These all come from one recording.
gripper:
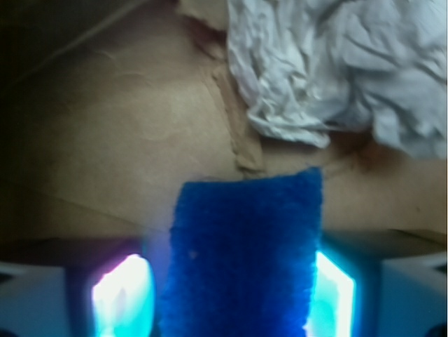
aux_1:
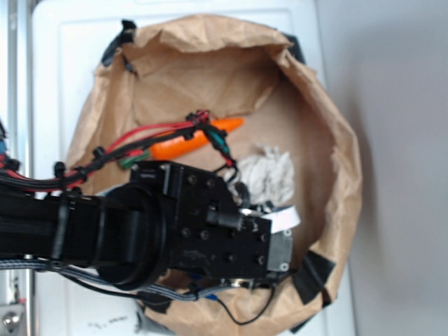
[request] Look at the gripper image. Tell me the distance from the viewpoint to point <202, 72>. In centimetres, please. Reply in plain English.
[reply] 6.1 cm.
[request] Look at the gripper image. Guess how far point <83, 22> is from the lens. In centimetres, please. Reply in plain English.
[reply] Somewhere near 5.9 cm.
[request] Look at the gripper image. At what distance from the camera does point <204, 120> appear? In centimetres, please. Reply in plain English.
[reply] I'd estimate 6.2 cm.
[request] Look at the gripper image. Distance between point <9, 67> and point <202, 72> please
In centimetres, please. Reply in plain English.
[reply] Close to 5.4 cm.
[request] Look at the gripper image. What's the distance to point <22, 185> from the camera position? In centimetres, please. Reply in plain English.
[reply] It's 6.2 cm away.
